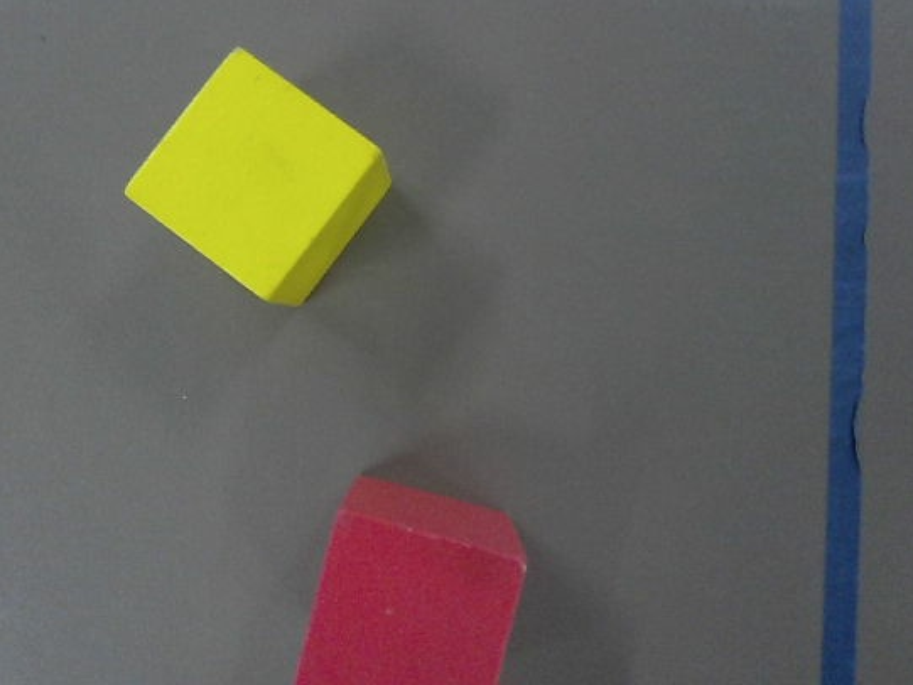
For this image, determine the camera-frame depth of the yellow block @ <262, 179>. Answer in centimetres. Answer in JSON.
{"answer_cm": 21.0}

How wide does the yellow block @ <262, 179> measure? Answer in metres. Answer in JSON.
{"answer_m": 0.061}

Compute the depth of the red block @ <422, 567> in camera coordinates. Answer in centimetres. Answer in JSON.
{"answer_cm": 20.0}

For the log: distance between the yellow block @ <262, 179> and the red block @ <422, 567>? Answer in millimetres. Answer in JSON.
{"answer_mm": 110}

